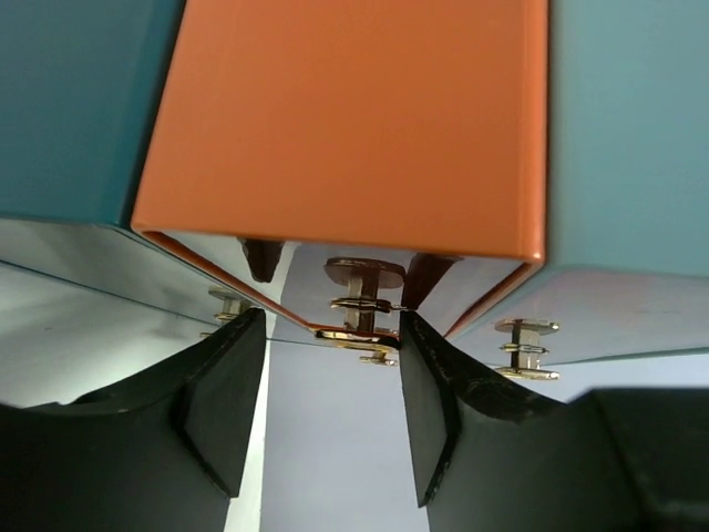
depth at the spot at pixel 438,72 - 7.3 cm.
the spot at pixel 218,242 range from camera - 8.2 cm.
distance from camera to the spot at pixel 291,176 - 7.4 cm.
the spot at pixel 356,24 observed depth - 7.7 cm.
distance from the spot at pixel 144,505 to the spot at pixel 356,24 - 8.8 cm.
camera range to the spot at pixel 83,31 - 8.5 cm.
